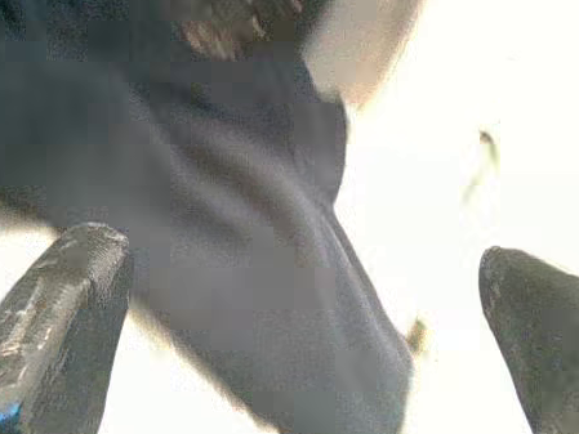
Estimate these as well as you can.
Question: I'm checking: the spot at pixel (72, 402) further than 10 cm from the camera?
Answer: no

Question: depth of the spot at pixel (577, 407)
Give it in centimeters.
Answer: approximately 7.6 cm

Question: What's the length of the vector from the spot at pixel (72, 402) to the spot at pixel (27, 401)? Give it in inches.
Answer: approximately 0.5 in

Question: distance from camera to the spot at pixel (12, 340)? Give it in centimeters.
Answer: approximately 6.0 cm

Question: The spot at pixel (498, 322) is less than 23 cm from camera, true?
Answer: yes

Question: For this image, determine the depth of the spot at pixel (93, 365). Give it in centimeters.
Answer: approximately 7.4 cm

